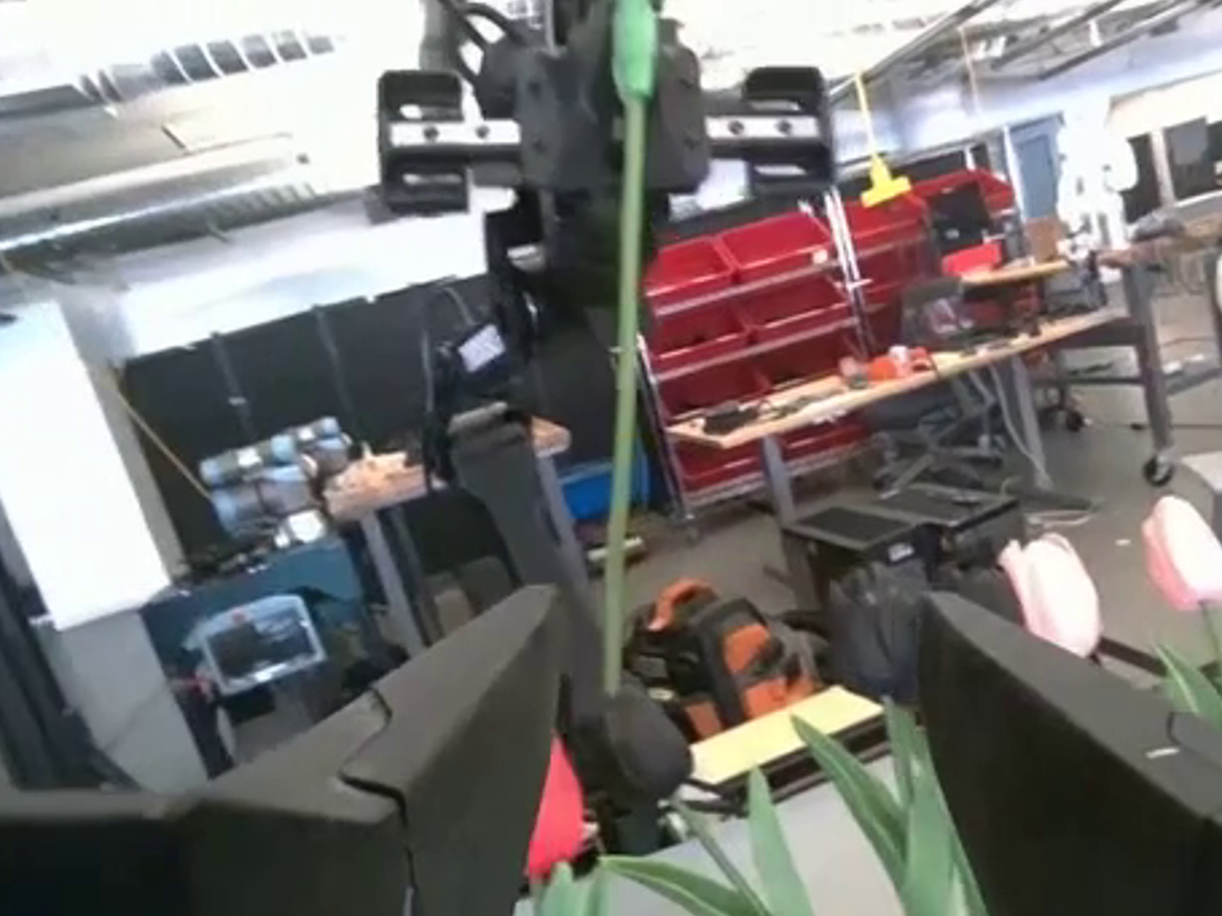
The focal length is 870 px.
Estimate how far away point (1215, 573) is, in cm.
35.3
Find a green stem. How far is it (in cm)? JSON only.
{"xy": [632, 103], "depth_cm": 28.3}
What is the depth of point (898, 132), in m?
5.041
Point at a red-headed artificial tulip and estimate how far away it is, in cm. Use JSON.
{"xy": [1191, 570], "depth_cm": 35.3}
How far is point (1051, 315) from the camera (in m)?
3.664
